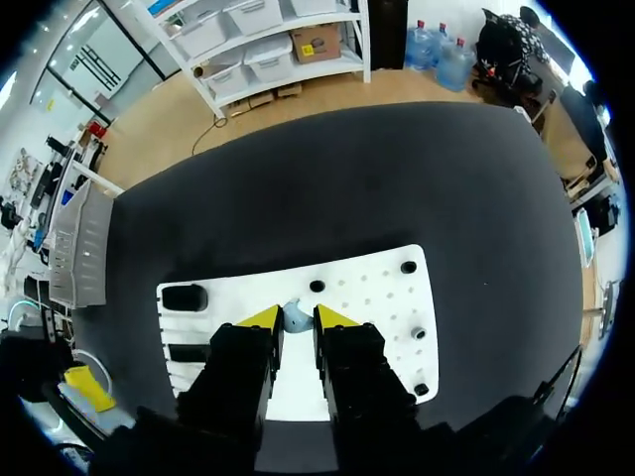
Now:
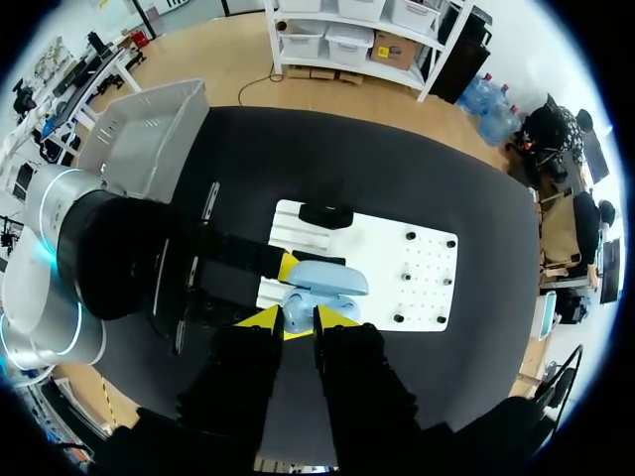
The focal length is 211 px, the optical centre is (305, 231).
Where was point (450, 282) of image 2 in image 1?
[423, 327]
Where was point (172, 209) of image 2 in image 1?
[108, 310]
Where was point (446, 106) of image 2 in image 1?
[397, 74]
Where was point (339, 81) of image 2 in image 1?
[280, 99]
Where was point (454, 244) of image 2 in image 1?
[416, 263]
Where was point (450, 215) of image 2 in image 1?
[398, 210]
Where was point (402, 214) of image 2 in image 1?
[301, 249]
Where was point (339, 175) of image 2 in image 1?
[207, 228]
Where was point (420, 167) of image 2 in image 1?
[319, 158]
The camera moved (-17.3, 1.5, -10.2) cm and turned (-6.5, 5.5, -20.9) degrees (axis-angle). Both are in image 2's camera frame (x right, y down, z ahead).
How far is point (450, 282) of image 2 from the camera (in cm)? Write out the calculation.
Match in image 1: (423, 327)
Lens distortion: too large to triangulate
Depth: about 26.0 cm
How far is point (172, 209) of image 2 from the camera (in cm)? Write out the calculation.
Match in image 1: (108, 310)
Lens distortion: too large to triangulate
Depth: about 30.4 cm
